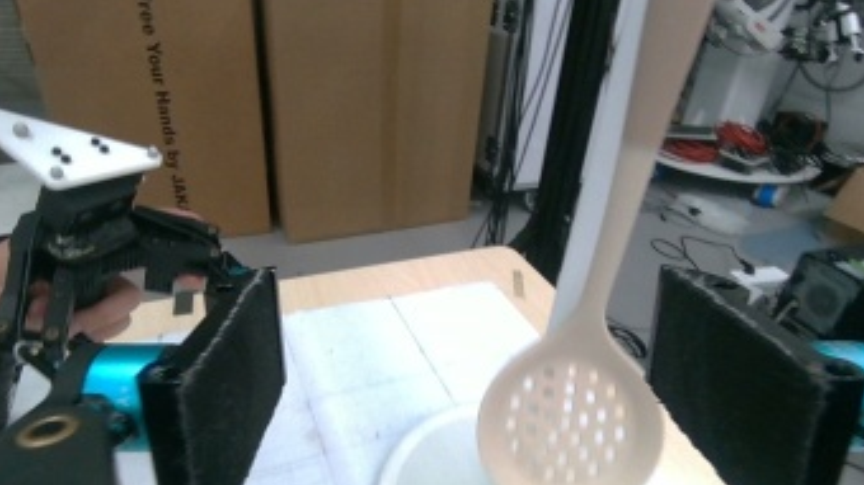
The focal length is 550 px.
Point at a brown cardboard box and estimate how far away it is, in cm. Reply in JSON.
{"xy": [141, 44], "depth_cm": 155.0}
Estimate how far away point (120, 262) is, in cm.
33.0
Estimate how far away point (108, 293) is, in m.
0.350
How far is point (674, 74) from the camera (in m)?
0.202
